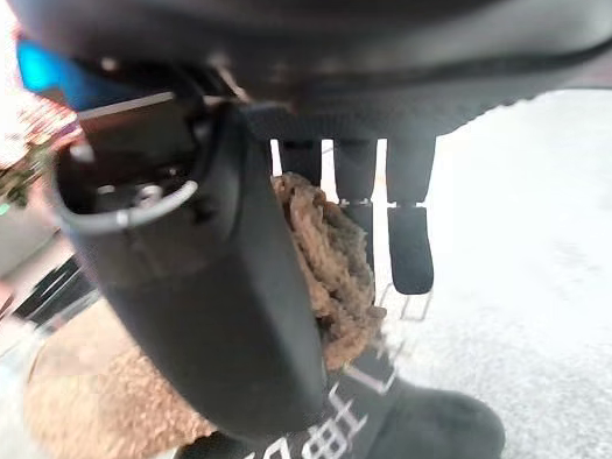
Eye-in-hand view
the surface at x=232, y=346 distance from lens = 7.2 cm
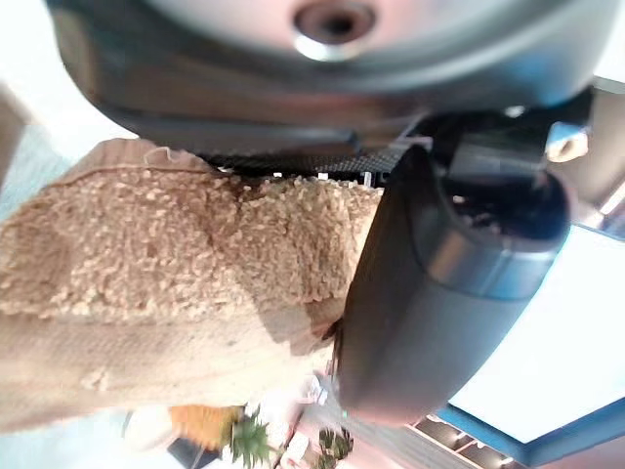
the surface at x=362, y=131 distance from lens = 6.1 cm
